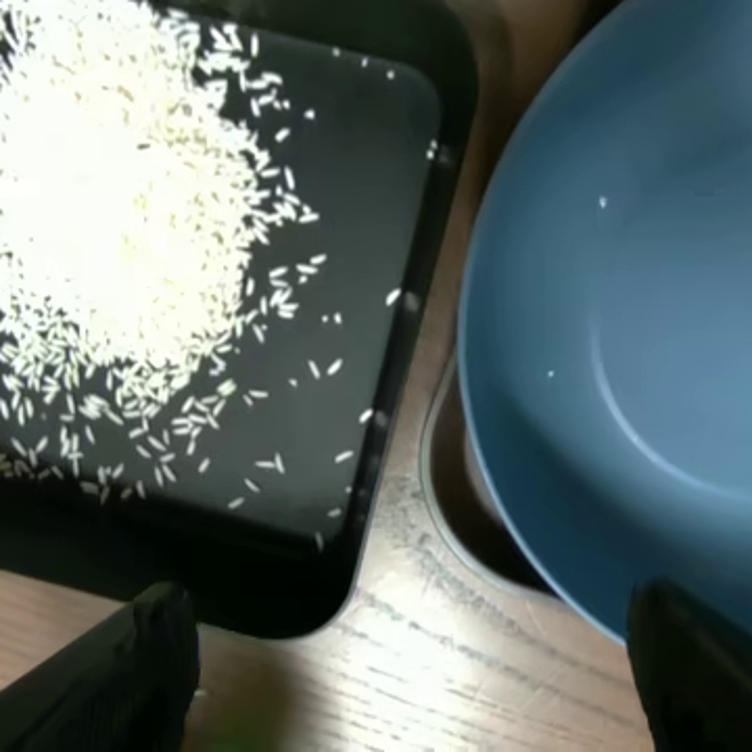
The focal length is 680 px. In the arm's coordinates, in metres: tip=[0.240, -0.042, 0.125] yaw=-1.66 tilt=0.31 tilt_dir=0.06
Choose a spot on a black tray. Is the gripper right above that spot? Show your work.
Black tray: at (264, 560)
Spot straight below the gripper: (421, 420)
Offset right in the picture ≈ -0.054 m
Offset up in the picture ≈ -0.052 m
Picture right, in the arm's axes = (cos(yaw), sin(yaw)) = (cos(-1.66), sin(-1.66)) = (-0.089, -0.996)
Picture up, in the arm's axes = (-sin(yaw), cos(yaw)) = (0.996, -0.089)
Move = offset right × picture right + offset up × picture up = -0.054 × (-0.089, -0.996) + (-0.052) × (0.996, -0.089) = (-0.047, 0.058) m
Target = tip + move = (0.240, -0.042) + (-0.047, 0.058) = (0.193, 0.016) m
Length of the move = √((-0.047)² + 0.058²) = 0.075 m
Lined up (within 0.02 m)? 0.075 ≥ 0.02, so no
